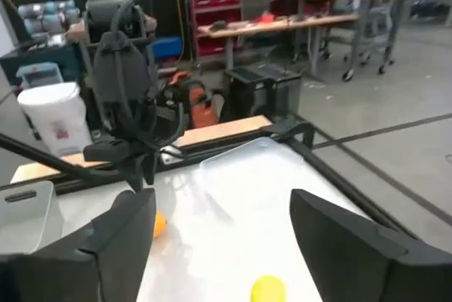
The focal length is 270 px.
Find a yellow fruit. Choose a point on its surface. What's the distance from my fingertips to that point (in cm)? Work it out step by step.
Where the fingertips would meet: pixel (224, 198), depth ≈ 10.9 cm
Yellow fruit: pixel (269, 289), depth ≈ 34.9 cm
Forward = object depth − fingertip depth = 34.9 − 10.9 = 24.0 cm
Right of the fingertips ≈ 8.1 cm
Down from the fingertips ≈ 15.9 cm
Distance = √(forward² + right² + down²) = √(24.0² + 8.1² + 15.9²) = 29.9 cm
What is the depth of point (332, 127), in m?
2.53
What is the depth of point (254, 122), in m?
0.84
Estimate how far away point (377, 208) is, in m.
0.48
